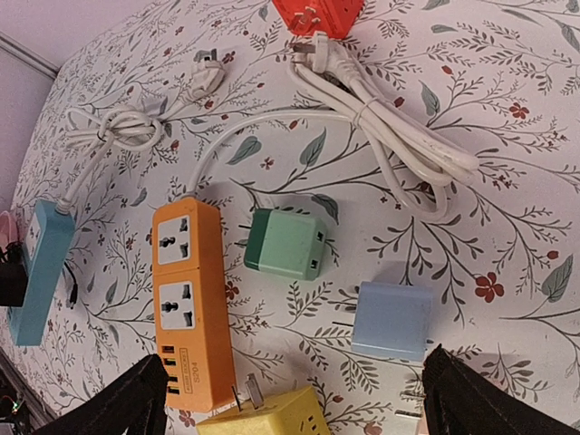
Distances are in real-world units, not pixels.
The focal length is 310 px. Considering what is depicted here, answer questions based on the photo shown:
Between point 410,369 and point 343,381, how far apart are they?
0.04 m

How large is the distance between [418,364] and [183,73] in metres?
0.36

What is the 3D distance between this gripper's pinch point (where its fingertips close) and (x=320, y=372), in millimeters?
106

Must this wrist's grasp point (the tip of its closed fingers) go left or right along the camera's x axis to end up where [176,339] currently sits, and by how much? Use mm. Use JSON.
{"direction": "left", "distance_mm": 83}

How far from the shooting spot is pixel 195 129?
285mm

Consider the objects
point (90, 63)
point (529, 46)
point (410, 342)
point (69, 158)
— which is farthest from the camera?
point (90, 63)

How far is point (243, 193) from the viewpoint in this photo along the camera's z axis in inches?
9.54

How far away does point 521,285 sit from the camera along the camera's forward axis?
0.15m

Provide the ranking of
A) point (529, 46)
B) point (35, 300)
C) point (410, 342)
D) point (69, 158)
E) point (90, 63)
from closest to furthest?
point (410, 342) → point (529, 46) → point (35, 300) → point (69, 158) → point (90, 63)

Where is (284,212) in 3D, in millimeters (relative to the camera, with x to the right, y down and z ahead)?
(-5, -2, 195)

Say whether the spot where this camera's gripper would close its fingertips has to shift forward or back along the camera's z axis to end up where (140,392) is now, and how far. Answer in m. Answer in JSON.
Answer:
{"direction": "back", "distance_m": 0.019}

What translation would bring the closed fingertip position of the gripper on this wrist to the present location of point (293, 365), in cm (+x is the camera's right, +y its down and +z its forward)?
(0.0, 4.9, 10.0)

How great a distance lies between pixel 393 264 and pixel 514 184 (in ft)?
0.32

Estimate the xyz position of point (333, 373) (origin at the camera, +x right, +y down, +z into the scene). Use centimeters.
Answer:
(2.8, 10.2, 18.1)

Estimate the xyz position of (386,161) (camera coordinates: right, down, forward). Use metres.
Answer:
(0.059, -0.034, 0.185)

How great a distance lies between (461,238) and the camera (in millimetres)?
172

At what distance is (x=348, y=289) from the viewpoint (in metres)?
0.19

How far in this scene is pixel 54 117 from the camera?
49.0 cm

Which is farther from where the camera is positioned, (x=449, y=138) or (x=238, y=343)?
(x=238, y=343)

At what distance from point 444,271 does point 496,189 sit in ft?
0.21

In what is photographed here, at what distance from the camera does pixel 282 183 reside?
0.23 m

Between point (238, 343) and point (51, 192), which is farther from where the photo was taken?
point (51, 192)

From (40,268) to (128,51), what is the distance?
1.250 feet

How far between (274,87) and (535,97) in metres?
0.22

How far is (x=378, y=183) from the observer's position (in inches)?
7.94

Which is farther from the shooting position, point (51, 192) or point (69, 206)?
point (51, 192)

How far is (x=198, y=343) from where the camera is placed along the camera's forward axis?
0.19 m
